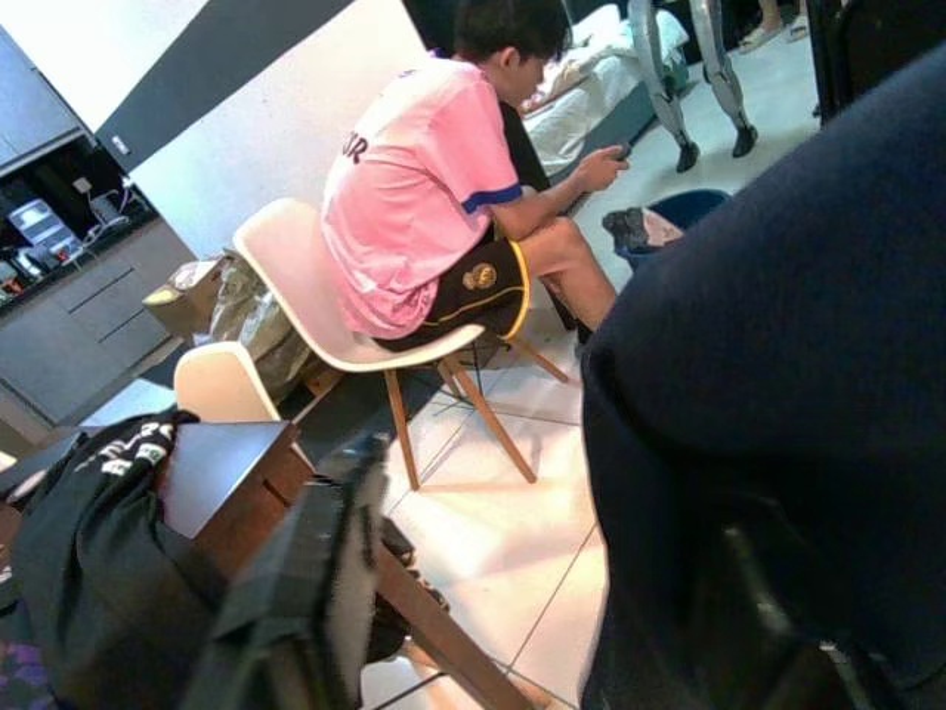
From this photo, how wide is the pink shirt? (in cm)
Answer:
31.9 centimetres.
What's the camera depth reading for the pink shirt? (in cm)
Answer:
106.7 centimetres.
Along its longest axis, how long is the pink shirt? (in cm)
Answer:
48.3 centimetres.
